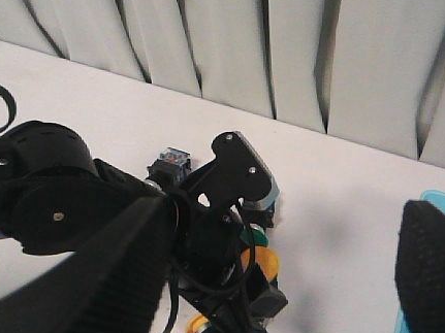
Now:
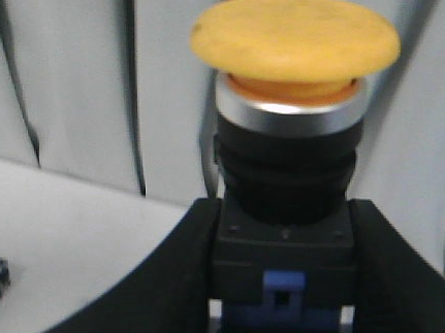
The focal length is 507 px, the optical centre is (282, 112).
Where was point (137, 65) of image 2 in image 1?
[269, 19]
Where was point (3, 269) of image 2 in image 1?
[187, 159]
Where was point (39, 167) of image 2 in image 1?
[202, 97]
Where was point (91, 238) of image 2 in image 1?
hidden
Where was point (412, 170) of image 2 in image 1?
out of view
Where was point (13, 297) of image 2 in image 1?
hidden
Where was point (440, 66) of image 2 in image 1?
out of view
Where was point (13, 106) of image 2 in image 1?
[186, 52]
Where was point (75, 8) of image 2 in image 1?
out of view
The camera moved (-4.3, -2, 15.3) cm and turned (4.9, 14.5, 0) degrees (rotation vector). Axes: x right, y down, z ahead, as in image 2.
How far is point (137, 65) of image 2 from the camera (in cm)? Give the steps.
Match in image 1: (269, 19)
Lens distortion: small
With the camera's turn undone = (269, 19) rotated by (-4.9, -14.5, 0) degrees = (138, 61)
Disparity in y = 61 - 65 = -4 px, too small to triangulate
Depth: about 42.5 cm
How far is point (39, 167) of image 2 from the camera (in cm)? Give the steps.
Match in image 1: (202, 97)
Lens distortion: small
With the camera's turn undone = (202, 97) rotated by (-4.9, -14.5, 0) degrees = (62, 141)
Disparity in y = 141 - 167 = -26 px
Pixels from centre = 141 - 112 = 29 px
Depth = (focal length * move down - pixels from centre * move ahead) / disparity = (507 * (-2) - 29 * 15.3) / (-26) = (-1014 - 443.7) / (-26) = -1457.7 / (-26) = 56.1 cm
